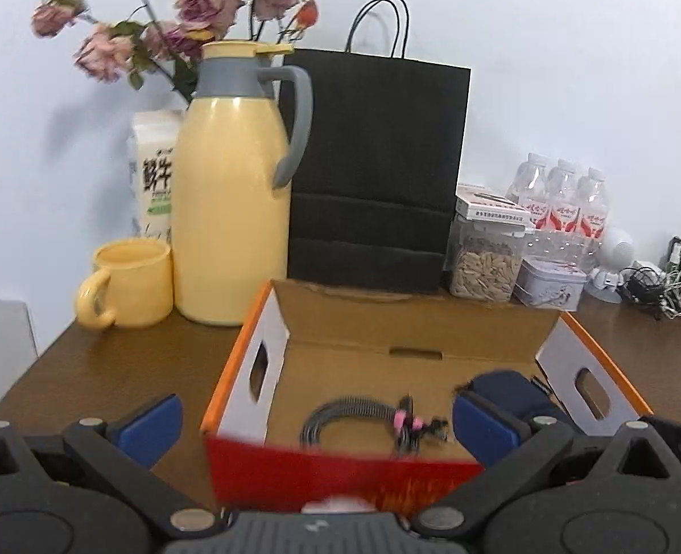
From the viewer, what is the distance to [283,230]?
1.562 ft

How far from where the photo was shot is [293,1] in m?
0.417

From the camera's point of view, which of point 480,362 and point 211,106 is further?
point 480,362

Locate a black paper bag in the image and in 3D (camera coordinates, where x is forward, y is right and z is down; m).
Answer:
(378, 167), at (0.561, 0.052, -0.147)

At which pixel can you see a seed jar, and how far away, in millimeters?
(486, 258), 588 millimeters

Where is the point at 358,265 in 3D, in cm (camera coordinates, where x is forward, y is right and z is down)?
(60.4, 2.6, -1.6)

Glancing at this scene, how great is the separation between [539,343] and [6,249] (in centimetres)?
97.9

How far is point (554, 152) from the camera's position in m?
0.655

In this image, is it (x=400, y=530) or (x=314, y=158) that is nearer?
(x=400, y=530)

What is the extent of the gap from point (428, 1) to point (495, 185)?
327mm

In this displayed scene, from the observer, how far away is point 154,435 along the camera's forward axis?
0.361 feet

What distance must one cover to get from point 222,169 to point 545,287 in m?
0.485

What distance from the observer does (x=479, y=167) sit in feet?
2.193

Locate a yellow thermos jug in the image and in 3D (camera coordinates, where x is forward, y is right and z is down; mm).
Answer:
(233, 196), at (422, -109, -83)

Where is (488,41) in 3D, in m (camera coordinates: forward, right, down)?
(0.589, 0.246, -0.384)

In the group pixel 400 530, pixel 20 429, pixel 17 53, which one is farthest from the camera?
pixel 17 53

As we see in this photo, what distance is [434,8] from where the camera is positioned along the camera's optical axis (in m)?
0.570

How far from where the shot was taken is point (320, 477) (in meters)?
0.224

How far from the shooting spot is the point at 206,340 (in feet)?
1.448

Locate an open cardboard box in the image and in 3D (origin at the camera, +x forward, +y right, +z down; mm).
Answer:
(412,332), at (446, 77, 59)

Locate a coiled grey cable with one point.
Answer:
(350, 418)

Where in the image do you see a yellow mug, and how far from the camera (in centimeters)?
[131, 284], 42.4 centimeters

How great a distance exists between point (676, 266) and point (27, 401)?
1063 millimetres
